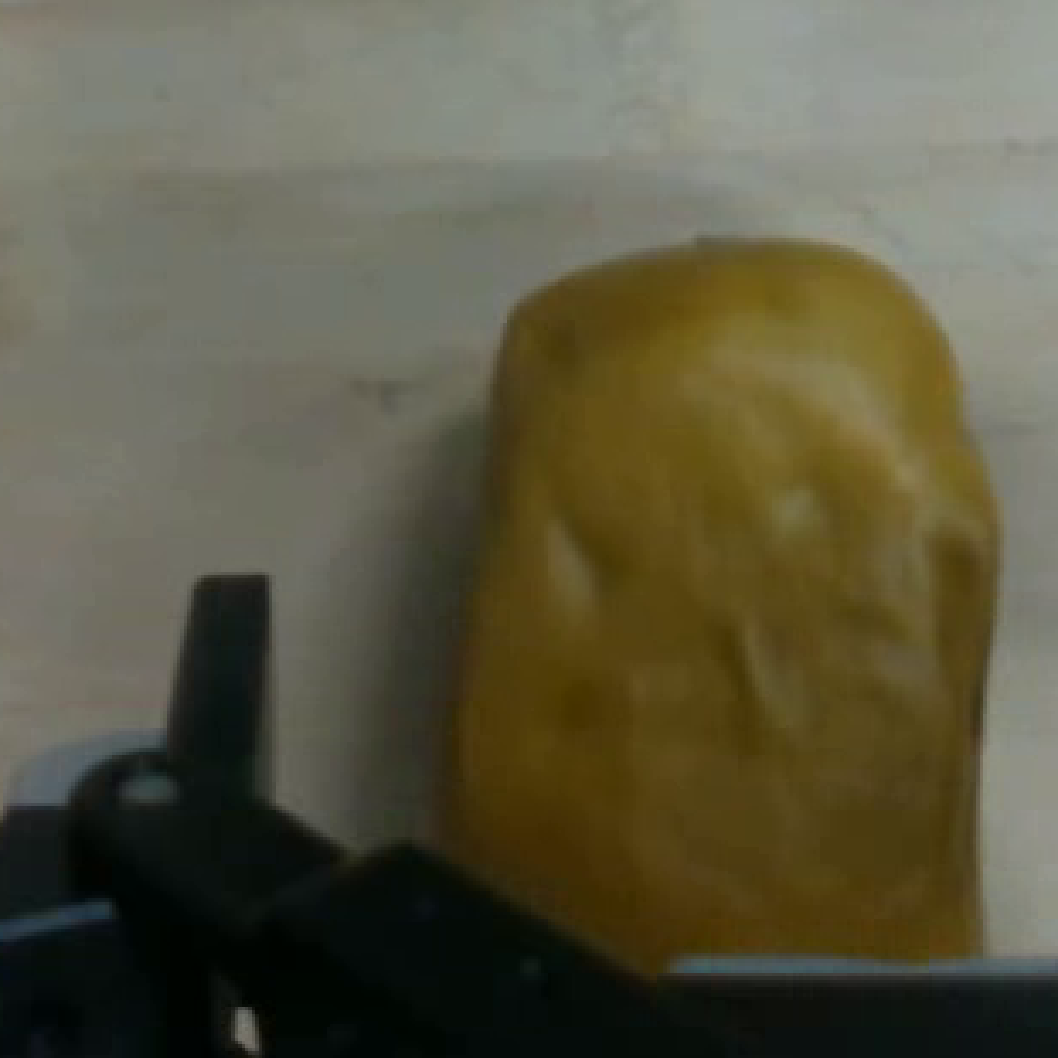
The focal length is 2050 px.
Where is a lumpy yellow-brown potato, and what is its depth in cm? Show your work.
Location: (736, 607)
Edge pixels: (477, 594), (990, 617)
Apparent size = √((990 - 477)² + (617 - 594)²) = 514 px
Physical size ≈ 5.0 cm
Depth = focal length · physical size / apparent size = 2050 · 5.0 / 514 = 19.9 cm
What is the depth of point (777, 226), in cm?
26.0
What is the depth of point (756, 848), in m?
0.194
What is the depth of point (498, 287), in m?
0.259
